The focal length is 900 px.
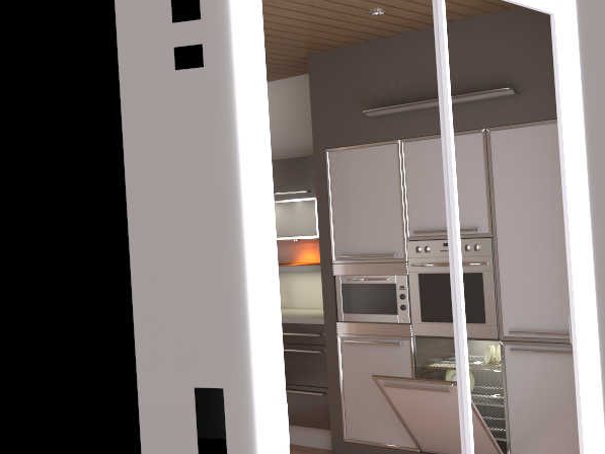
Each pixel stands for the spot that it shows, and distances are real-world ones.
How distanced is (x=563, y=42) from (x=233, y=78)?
2.34 metres

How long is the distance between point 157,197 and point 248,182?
13.4 inches

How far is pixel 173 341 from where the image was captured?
7.58ft

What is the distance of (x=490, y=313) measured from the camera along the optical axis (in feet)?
17.2

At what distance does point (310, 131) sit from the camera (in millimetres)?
6844

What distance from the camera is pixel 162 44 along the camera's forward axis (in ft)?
7.62

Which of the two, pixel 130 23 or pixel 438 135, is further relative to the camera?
pixel 438 135

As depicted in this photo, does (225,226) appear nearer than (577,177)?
Yes

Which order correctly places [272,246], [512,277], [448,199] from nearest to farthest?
[272,246], [448,199], [512,277]

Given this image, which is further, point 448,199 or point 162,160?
point 448,199

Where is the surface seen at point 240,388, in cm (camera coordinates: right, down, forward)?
(-17, 45, 249)

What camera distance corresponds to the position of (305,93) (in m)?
6.86

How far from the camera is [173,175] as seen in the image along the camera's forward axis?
2333 mm

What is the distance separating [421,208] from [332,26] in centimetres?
122

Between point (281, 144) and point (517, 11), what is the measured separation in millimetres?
2490

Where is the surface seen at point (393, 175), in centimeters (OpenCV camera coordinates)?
(57, -32, 565)

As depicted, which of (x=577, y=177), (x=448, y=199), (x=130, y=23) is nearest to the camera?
(x=130, y=23)

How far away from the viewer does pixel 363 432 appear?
5896 mm

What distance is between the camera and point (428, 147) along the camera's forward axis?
5477mm

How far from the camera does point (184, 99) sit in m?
2.38

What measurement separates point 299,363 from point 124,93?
427 centimetres

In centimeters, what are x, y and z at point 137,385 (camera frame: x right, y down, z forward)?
(-41, 39, 221)

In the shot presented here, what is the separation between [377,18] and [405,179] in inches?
41.0
